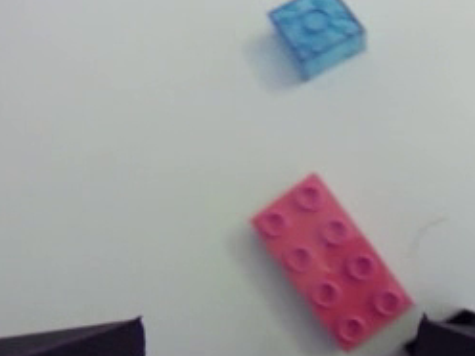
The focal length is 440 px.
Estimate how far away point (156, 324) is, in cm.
18.6
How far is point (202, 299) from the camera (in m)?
0.18
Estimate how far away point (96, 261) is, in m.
0.20
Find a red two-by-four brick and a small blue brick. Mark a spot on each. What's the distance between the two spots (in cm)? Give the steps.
Red two-by-four brick: pixel (332, 261), depth ≈ 15.4 cm
Small blue brick: pixel (318, 33), depth ≈ 16.8 cm
Difference across the image ≈ 9.2 cm
Depth difference = 16.8 - 15.4 = 1.4 cm
Straight-line distance = √(difference across the image² + depth difference²) = √(9.2² + 1.4²) = 9.3 cm
